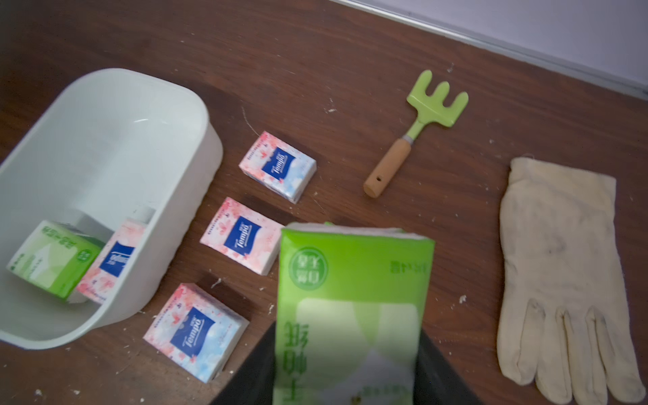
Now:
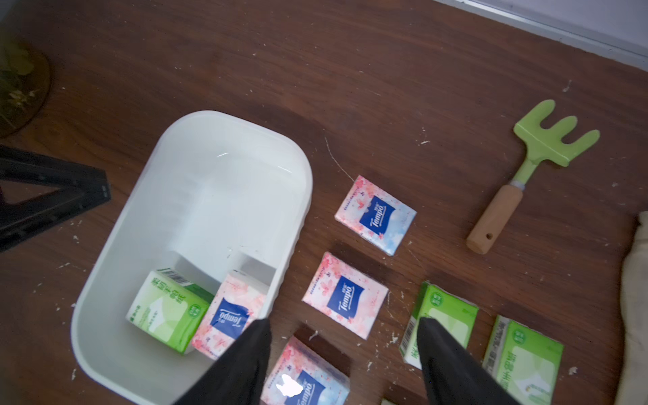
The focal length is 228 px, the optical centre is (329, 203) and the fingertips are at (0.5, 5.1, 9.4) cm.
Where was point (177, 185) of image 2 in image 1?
[85, 143]
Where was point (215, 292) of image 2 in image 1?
[110, 237]
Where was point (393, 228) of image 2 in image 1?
[293, 174]
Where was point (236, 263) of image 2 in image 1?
[142, 217]
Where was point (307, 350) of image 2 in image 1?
[204, 293]
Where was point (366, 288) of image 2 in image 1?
[263, 226]
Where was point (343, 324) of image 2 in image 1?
[238, 261]
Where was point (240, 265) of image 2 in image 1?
[145, 219]
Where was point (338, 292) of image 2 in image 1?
[235, 230]
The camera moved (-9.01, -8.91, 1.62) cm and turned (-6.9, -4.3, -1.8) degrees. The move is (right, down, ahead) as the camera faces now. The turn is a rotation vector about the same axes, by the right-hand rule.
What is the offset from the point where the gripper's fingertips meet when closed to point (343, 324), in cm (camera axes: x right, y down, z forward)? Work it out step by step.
Same point in image 1: (238, 261)
Lens distortion: small
With the camera's turn undone = (238, 261) rotated by (6.9, 4.3, 1.8) degrees = (258, 229)
Parallax in y = 229 − 324 = -95 px
Pixels from centre = 229 − 203 = 26 px
Depth = (focal length × move down − pixels from centre × move ahead) / parallax = (228 × (-8.91) − 26 × 1.62) / (-95) = (-2031.48 − 42.12) / (-95) = -2073.6 / (-95) = 21.8 cm
Right of the camera ≈ 1.3 cm
Down from the camera ≈ 10.8 cm
Offset = (right, down, depth) − fingertips = (1.3, 10.8, 21.8) − (0.5, 5.1, 9.4) = (0.8, 5.7, 12.4) cm
Would closing now pinch that exact spot? no
